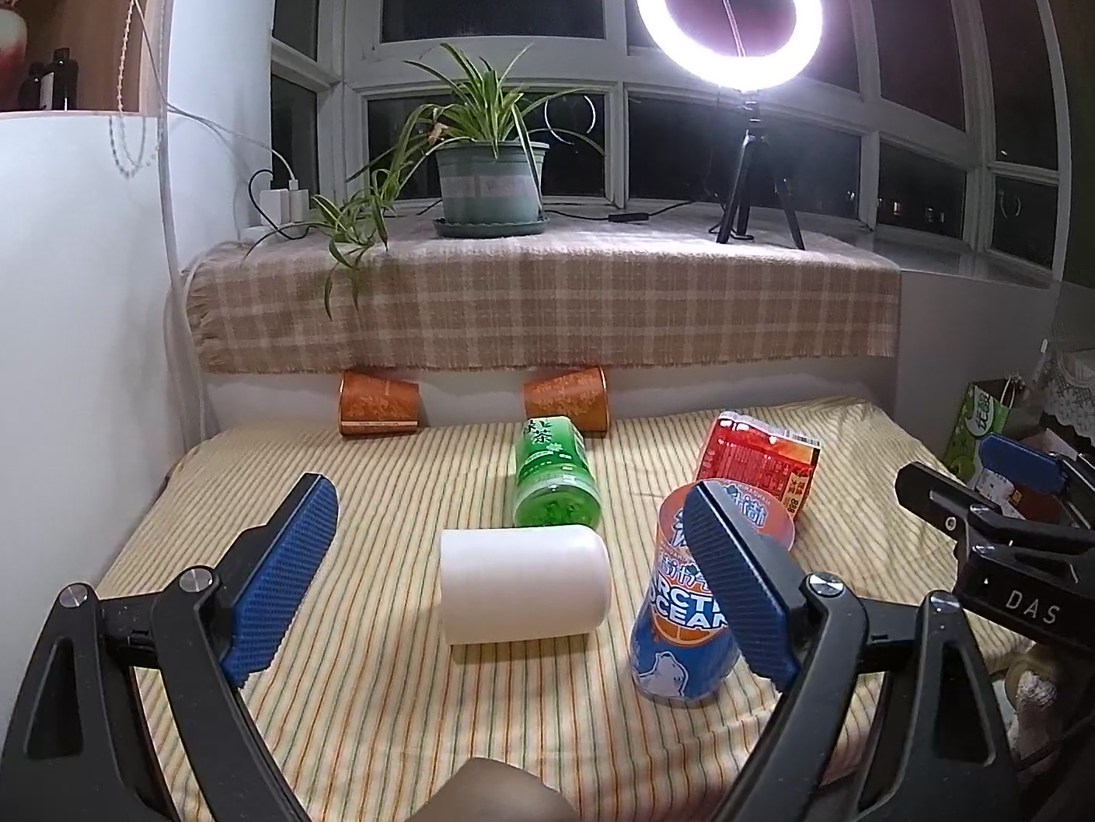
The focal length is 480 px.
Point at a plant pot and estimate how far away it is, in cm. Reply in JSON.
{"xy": [493, 181], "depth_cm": 55.1}
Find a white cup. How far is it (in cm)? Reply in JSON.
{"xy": [525, 583], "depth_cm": 24.0}
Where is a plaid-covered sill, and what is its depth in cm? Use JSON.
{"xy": [543, 298], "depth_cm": 50.3}
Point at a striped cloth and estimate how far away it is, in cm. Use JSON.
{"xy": [364, 718], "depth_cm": 20.7}
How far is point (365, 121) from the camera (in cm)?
112.1
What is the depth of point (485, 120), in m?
0.534
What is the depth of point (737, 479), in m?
0.332
